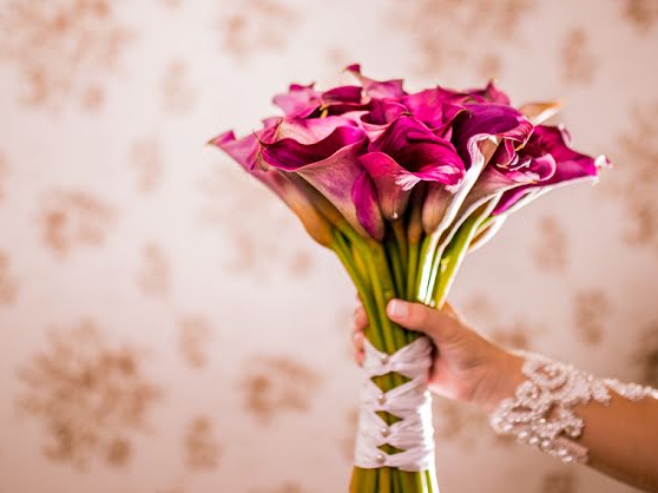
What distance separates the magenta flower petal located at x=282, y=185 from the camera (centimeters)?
47.6 cm
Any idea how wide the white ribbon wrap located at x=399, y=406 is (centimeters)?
4.4 cm
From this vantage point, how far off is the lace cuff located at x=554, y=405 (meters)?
0.508 m
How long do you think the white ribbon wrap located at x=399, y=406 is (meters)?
0.076 m
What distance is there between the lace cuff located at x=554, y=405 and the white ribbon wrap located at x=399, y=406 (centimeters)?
10.8 cm
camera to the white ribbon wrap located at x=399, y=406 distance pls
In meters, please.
0.483 m
